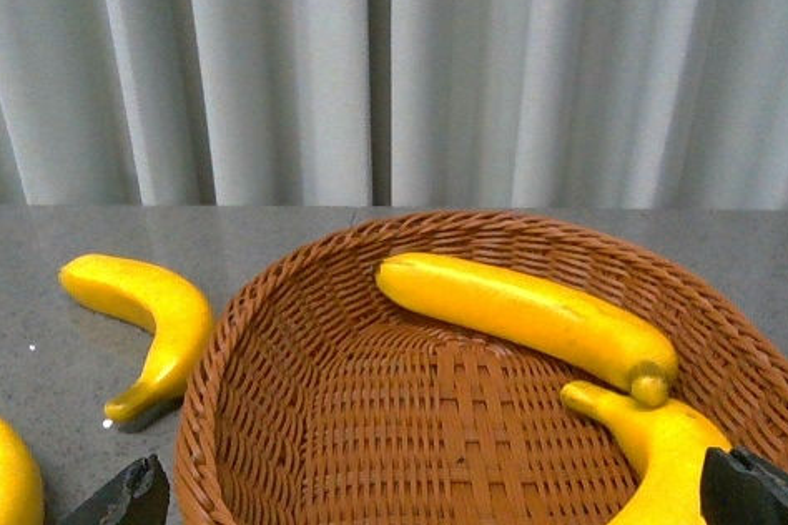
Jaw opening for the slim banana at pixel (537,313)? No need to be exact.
4 cm.
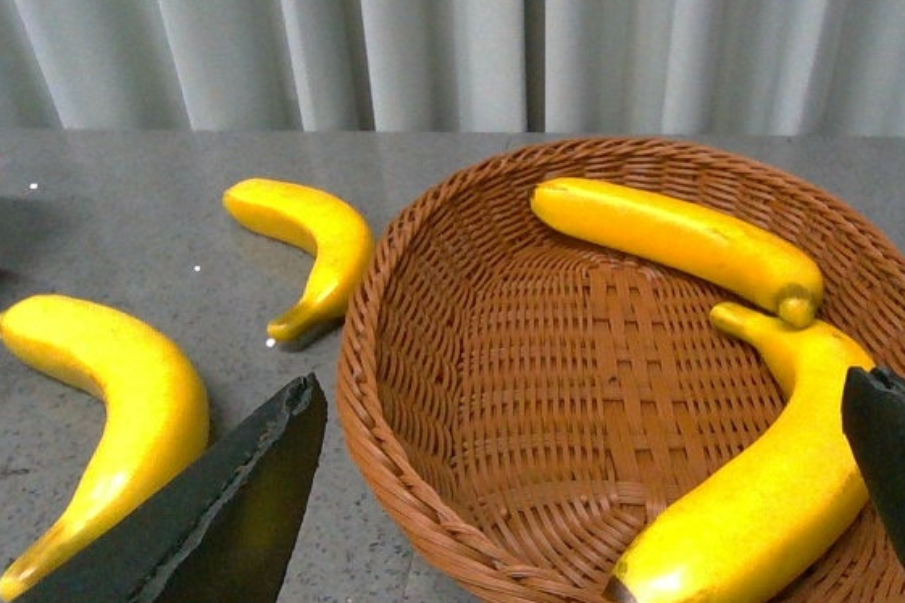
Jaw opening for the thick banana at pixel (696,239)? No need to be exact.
4 cm.
